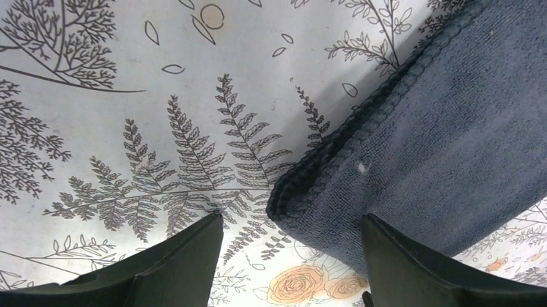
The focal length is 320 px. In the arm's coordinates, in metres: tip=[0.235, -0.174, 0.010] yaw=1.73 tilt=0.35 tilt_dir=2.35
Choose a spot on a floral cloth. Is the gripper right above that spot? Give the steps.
Floral cloth: pixel (161, 100)
Going straight down, the gripper lands at: (290, 220)
Offset right in the image ~ -0.043 m
Offset up in the image ~ 0.061 m
Image right, in the arm's axes = (cos(yaw), sin(yaw)) = (cos(1.73), sin(1.73)) = (-0.159, 0.987)
Image up, in the arm's axes = (-sin(yaw), cos(yaw)) = (-0.987, -0.159)
Move = offset right * image right + offset up * image up = -0.043 * (-0.159, 0.987) + 0.061 * (-0.987, -0.159) = (-0.053, -0.052) m
New position = tip + move = (0.235, -0.174) + (-0.053, -0.052) = (0.182, -0.226) m
Length of the move = sqrt((-0.053)**2 + (-0.052)**2) = 0.074 m
Lined up (within 0.02 m)? 0.074 >= 0.02, so no
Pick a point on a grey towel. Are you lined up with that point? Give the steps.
Grey towel: pixel (479, 130)
Going straight down, the gripper lands at: (290, 220)
Offset right in the image ~ 0.092 m
Offset up in the image ~ 0.035 m
Image right, in the arm's axes = (cos(yaw), sin(yaw)) = (cos(1.73), sin(1.73)) = (-0.159, 0.987)
Image up, in the arm's axes = (-sin(yaw), cos(yaw)) = (-0.987, -0.159)
Move = offset right * image right + offset up * image up = 0.092 * (-0.159, 0.987) + 0.035 * (-0.987, -0.159) = (-0.049, 0.085) m
New position = tip + move = (0.235, -0.174) + (-0.049, 0.085) = (0.186, -0.089) m
Length of the move = sqrt((-0.049)**2 + 0.085**2) = 0.098 m
Lined up (within 0.02 m)? 0.098 >= 0.02, so no
